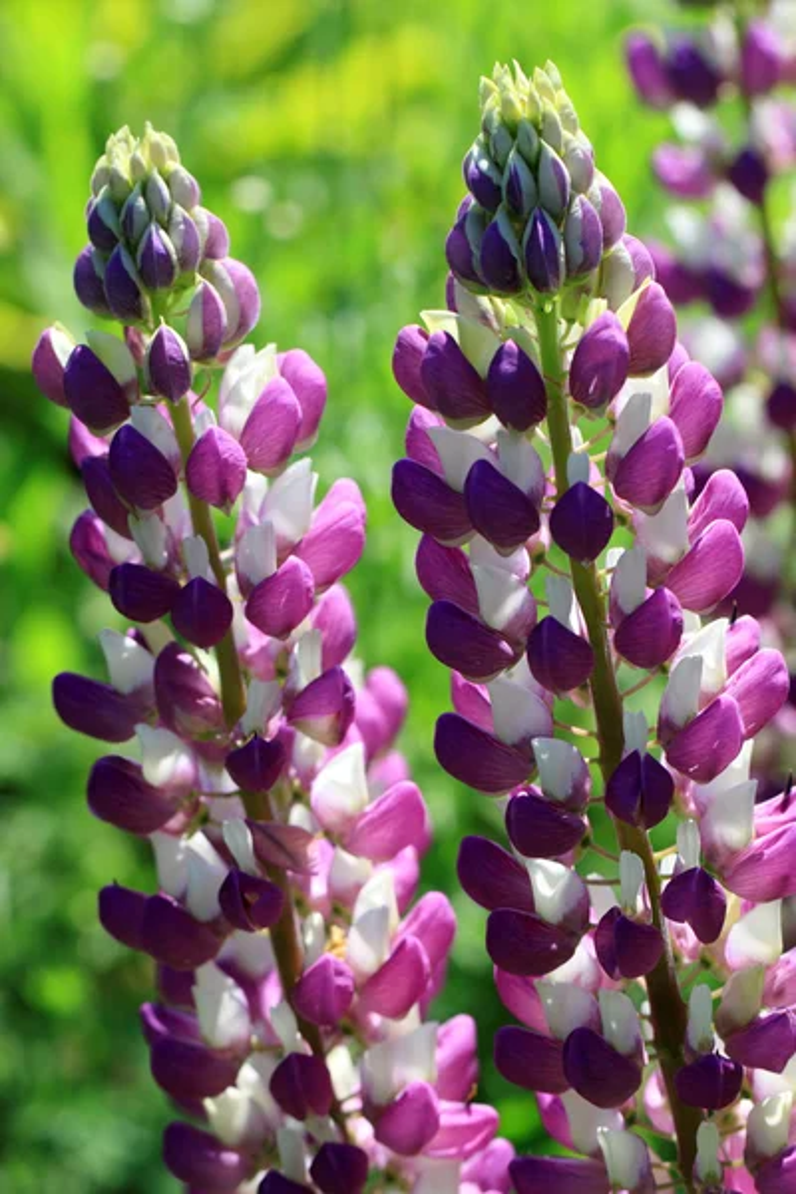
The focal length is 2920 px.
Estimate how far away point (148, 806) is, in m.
0.456
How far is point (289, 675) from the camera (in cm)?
45.5
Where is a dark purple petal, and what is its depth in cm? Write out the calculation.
Position in the image: (599, 363)
Edges: (590, 408), (611, 313)
Size in the image = √((611 - 590)² + (408 - 313)²) = 97 px
Real size ≈ 1.4 cm
Depth = focal length × real size / size in the image = 2920 × 1.4 / 97 = 42.1 cm
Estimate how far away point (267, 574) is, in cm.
44.6
